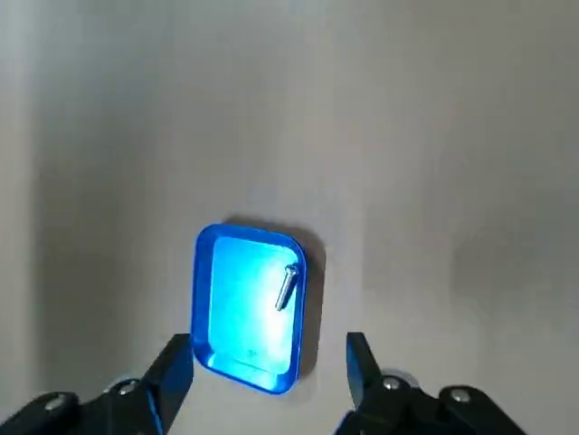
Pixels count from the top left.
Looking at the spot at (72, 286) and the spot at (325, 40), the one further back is the spot at (72, 286).
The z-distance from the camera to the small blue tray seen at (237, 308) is 9.9 in.
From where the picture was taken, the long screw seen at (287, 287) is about 8.9 in away.
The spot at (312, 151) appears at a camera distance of 8.9 in.
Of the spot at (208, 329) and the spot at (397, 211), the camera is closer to the spot at (397, 211).
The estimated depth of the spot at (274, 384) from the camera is 9.3 in.
